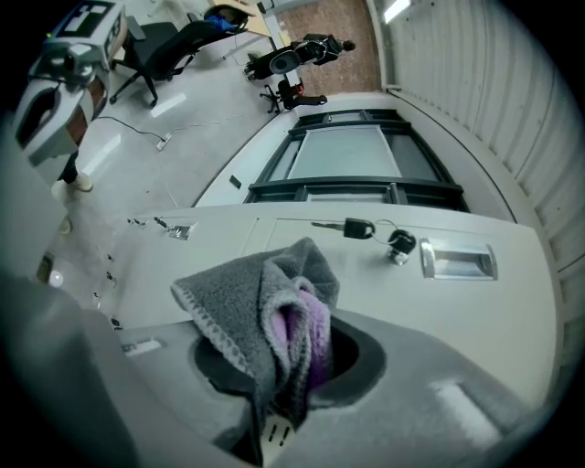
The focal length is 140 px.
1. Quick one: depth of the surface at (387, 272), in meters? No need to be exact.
The camera is 0.11 m from the surface at (387, 272).
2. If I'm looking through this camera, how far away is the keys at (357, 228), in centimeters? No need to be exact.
That's 10 cm.
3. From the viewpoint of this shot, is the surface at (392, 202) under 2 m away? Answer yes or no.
yes
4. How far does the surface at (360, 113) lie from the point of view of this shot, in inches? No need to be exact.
The surface at (360, 113) sits about 88 in away.
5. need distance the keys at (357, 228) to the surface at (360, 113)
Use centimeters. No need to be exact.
Around 363 cm, point to point.
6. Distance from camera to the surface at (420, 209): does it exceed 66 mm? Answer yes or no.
yes
